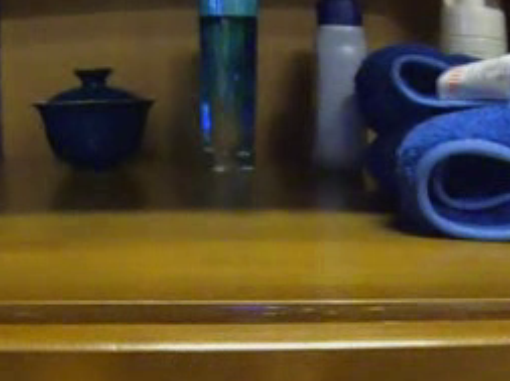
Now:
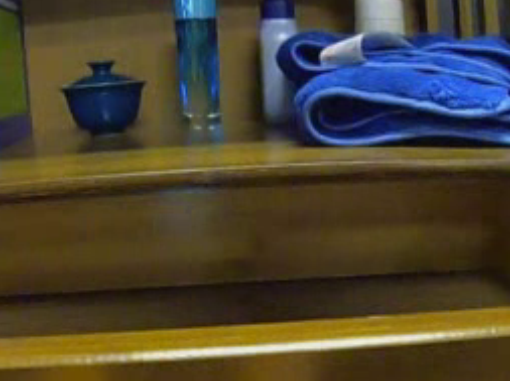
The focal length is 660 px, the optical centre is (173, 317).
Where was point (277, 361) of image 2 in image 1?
moved
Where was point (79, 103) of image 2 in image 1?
[60, 125]
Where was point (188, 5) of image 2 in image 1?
out of view
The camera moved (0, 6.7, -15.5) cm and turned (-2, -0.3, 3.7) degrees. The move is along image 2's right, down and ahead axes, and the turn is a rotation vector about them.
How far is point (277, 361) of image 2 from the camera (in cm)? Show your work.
Match in image 1: it moved, so can't triangulate
Estimated depth ≈ 13.4 cm
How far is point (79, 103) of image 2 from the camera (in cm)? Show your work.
Match in image 1: (60, 125)
Lens distortion: too large to triangulate
Estimated depth ≈ 54.7 cm
